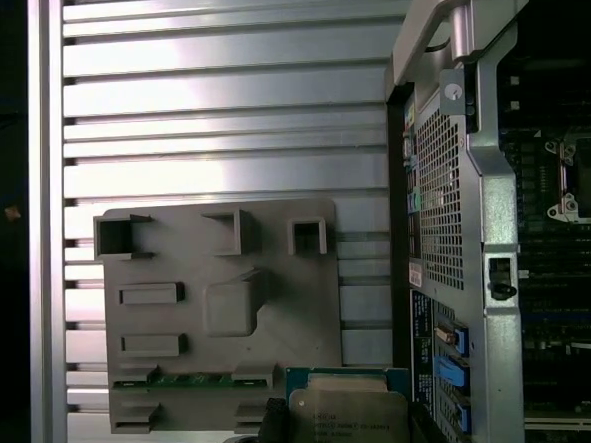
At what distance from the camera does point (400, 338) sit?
0.33 metres

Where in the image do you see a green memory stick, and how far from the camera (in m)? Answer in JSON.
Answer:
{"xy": [181, 378], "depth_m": 0.348}

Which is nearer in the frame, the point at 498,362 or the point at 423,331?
the point at 498,362

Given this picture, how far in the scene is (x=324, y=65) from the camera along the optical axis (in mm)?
355

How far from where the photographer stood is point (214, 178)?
0.36m

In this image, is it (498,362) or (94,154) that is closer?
(498,362)

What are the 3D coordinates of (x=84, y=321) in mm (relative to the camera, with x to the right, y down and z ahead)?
(-198, 94, 362)

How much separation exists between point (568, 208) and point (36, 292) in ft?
1.55

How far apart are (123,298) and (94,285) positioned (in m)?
0.04

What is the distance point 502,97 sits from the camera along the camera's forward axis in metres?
0.33

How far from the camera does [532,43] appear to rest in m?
0.28

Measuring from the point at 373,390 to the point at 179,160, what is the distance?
0.28 meters

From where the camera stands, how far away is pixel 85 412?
0.36 m

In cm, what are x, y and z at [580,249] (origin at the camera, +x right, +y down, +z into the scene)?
(23.2, 2.3, 32.5)

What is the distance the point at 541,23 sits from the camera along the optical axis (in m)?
0.25

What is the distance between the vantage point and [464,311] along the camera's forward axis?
20.9 cm

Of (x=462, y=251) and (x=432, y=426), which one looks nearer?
(x=432, y=426)

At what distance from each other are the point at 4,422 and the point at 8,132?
98.7 cm
